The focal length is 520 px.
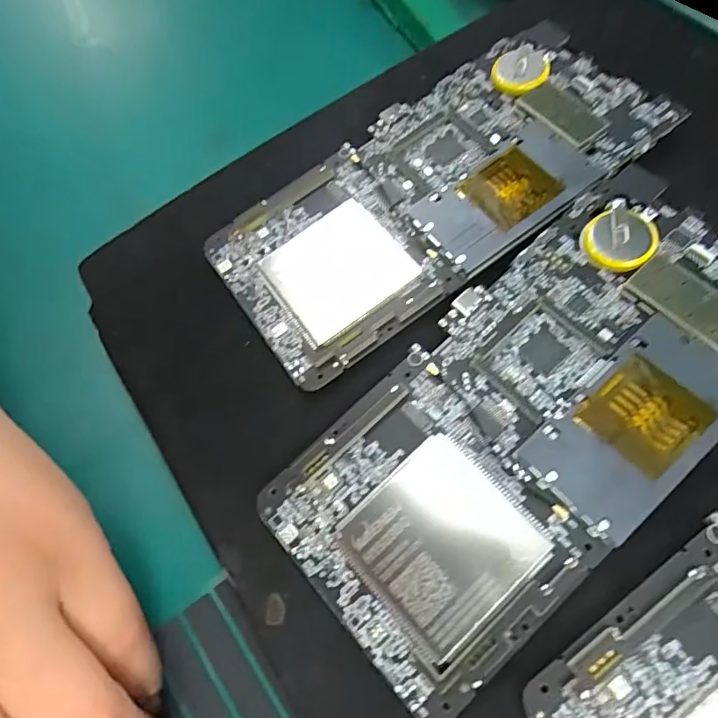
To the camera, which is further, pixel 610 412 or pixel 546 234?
pixel 546 234

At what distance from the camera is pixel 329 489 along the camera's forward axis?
5.74 inches

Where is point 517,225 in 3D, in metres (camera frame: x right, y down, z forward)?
(0.050, -0.042, 0.162)

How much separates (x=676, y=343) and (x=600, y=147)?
0.242 feet

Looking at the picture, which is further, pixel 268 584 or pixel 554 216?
pixel 554 216

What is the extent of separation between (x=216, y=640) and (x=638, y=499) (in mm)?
139

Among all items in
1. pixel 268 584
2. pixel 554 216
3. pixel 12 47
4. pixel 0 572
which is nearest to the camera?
pixel 0 572

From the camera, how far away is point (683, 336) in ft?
0.458

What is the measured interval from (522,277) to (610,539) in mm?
77

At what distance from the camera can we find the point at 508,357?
0.150m

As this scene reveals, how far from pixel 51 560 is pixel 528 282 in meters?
0.151

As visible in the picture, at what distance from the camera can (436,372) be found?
15.1 cm

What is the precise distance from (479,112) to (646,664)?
17.3cm

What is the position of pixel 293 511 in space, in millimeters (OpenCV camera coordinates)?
(-18, 42, 144)

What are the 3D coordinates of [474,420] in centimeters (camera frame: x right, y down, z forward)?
(3.2, 1.7, 14.5)

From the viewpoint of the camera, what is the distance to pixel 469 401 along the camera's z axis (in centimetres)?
14.7

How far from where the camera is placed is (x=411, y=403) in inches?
5.90

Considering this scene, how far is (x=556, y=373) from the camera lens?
0.146 metres

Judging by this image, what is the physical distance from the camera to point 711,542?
0.127 meters

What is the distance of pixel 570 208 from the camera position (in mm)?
163

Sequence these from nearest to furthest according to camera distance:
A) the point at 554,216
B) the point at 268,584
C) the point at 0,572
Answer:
1. the point at 0,572
2. the point at 268,584
3. the point at 554,216

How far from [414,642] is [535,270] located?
0.109 m

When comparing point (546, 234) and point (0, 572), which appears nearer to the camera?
point (0, 572)
